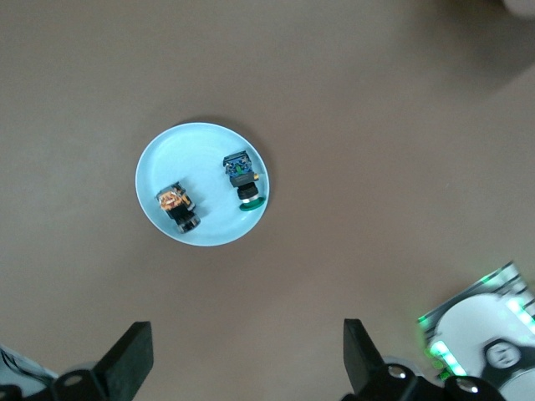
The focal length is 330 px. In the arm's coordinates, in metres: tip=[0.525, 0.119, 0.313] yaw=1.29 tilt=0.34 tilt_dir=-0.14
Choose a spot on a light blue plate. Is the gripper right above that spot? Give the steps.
Light blue plate: at (186, 154)
Going straight down, the gripper lands at: (249, 158)
Error right in the image ≈ -0.088 m
Error up in the image ≈ 0.004 m
Image right, in the arm's axes = (cos(yaw), sin(yaw)) = (cos(1.29), sin(1.29)) = (0.277, 0.961)
Image up, in the arm's axes = (-sin(yaw), cos(yaw)) = (-0.961, 0.277)
Move = error right * image right + error up * image up = -0.088 * (0.277, 0.961) + 0.004 * (-0.961, 0.277) = (-0.028, -0.083) m
New position = tip + move = (0.525, 0.119) + (-0.028, -0.083) = (0.497, 0.036) m
Distance to move = sqrt((-0.028)^2 + (-0.083)^2) = 0.088 m
Lined up (within 0.02 m)? 0.088 >= 0.02, so no
